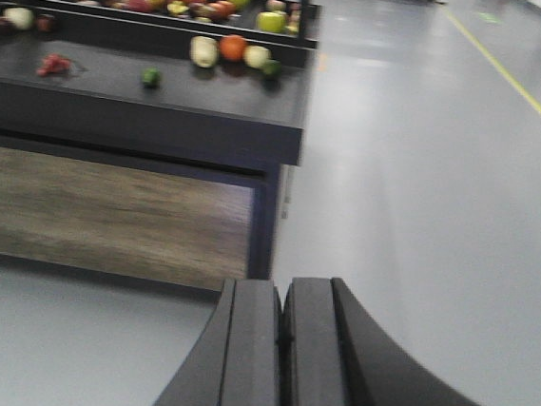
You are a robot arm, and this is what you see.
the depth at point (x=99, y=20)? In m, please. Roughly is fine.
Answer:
1.67
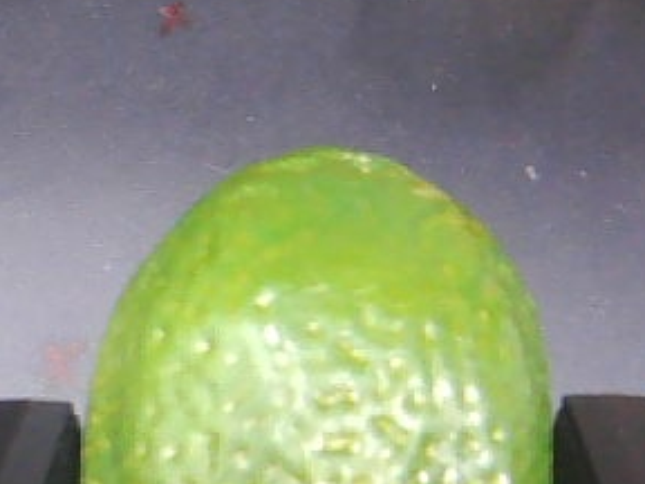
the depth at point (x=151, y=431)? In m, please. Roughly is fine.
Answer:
0.10
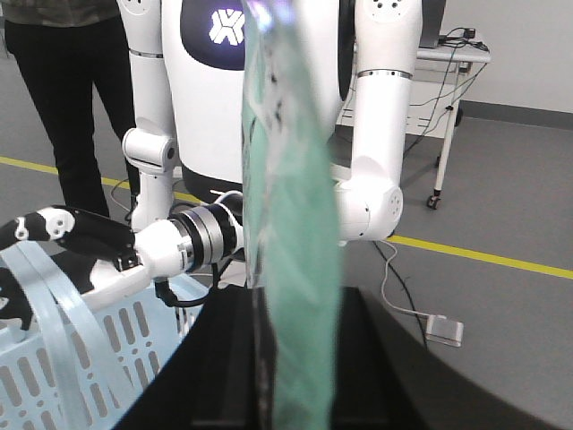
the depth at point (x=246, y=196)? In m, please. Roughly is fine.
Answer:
0.12
